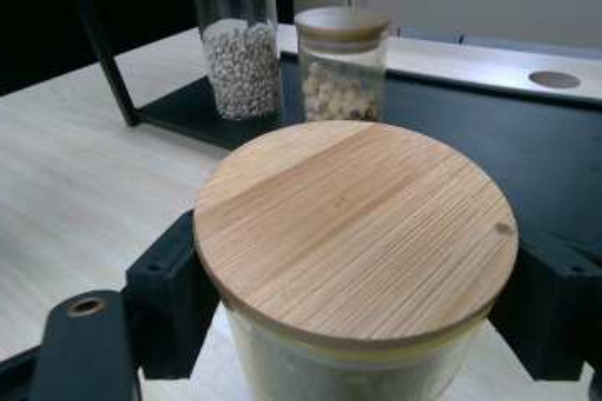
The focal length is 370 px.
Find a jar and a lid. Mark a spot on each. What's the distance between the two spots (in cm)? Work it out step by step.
Jar: at (236, 20), depth ≈ 30.8 cm
Lid: at (355, 224), depth ≈ 8.0 cm
Offset across the image ≈ 17.5 cm
Depth offset = 30.8 - 8.0 = 22.8 cm
Straight-line distance = √(offset across the image² + depth offset²) = √(17.5² + 22.8²) = 28.7 cm
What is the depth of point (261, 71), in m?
0.335
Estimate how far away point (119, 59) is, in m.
0.573
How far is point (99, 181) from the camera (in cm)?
31.6
